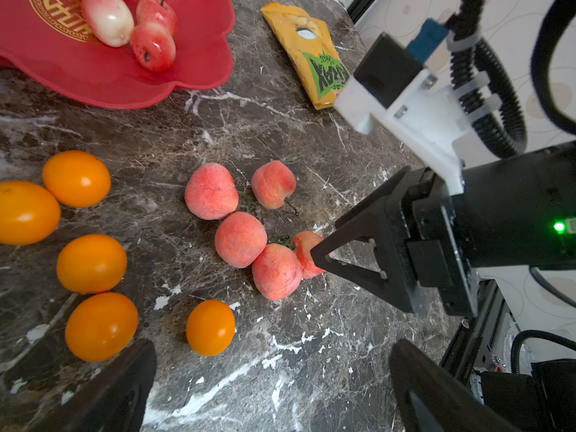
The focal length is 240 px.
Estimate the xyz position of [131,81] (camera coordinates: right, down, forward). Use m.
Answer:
(-0.133, -0.106, 0.195)

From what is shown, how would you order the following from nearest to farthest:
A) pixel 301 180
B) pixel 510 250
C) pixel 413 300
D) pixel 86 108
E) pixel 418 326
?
pixel 510 250
pixel 413 300
pixel 86 108
pixel 301 180
pixel 418 326

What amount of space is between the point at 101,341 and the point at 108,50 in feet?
0.722

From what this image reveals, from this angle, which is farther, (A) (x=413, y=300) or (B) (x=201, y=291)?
(B) (x=201, y=291)

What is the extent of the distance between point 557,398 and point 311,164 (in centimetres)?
37.4

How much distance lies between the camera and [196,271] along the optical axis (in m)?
0.187

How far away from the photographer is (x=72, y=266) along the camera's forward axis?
0.399 ft

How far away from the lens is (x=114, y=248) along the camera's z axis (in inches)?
5.31

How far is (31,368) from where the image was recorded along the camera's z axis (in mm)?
118

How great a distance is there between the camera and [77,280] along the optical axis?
0.401ft

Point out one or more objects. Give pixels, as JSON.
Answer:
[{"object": "bowl", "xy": [79, 82]}]

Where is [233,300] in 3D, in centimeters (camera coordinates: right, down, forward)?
(-4.6, 6.6, 19.8)

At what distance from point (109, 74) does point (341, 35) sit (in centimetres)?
52.2

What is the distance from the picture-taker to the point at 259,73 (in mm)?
322

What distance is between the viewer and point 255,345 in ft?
0.646

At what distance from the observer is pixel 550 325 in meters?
0.555

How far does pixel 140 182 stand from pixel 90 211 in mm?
39
